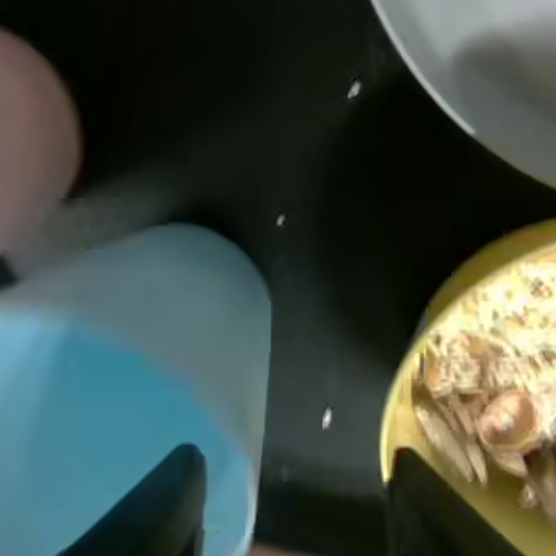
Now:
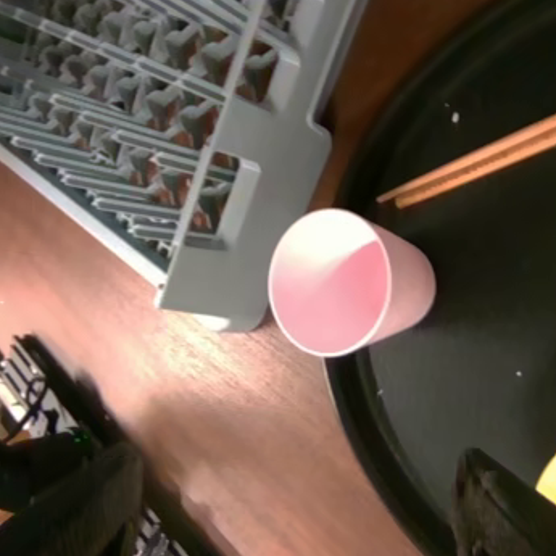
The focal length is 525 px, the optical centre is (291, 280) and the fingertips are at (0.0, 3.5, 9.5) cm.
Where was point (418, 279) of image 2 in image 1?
[2, 104]
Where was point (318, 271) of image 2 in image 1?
out of view
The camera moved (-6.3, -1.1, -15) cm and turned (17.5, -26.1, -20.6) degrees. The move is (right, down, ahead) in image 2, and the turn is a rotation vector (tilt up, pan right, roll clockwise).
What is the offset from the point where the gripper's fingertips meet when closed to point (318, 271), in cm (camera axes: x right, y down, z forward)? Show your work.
Match in image 1: out of view, so can't triangulate
Depth ~ 30.8 cm
Right of the camera = (x - centre x) * depth / focal length = (318 - 291) * 30.8 / 525 = 1.6 cm
Down from the camera = (y - centre y) * depth / focal length = (271 - 280) * 30.8 / 525 = -0.5 cm
From the fingertips = (right, down, depth) - fingertips = (1.6, -0.5, 30.8) - (0.0, 3.5, 9.5) = (1.6, -4.0, 21.3) cm
Between the fingers? no
